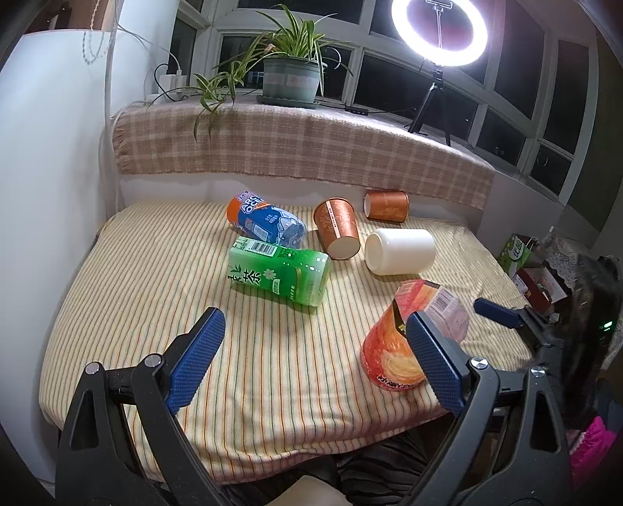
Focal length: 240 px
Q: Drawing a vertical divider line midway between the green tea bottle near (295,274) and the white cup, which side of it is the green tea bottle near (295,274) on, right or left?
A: left
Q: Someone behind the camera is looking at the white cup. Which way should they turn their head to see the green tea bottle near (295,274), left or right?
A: left
